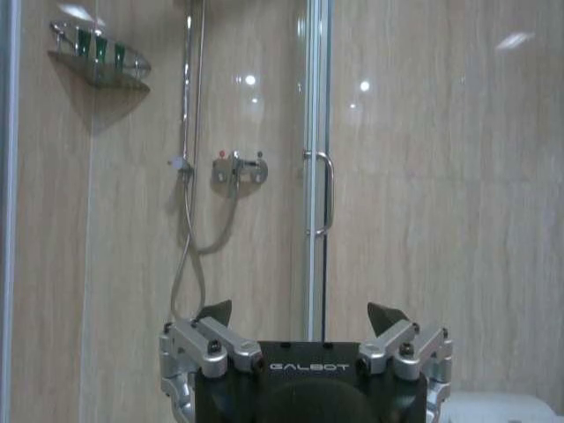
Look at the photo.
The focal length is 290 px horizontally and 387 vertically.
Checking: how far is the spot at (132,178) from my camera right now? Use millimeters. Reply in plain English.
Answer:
1044 millimeters, roughly.
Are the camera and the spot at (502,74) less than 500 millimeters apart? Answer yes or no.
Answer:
No.
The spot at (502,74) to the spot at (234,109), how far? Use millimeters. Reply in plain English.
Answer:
1054 millimeters
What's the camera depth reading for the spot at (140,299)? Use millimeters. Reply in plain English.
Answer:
I'd say 1023 millimeters.
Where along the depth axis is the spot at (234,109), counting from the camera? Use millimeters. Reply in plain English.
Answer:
1079 millimeters.
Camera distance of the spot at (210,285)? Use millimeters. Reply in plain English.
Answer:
It's roughly 1037 millimeters from the lens.
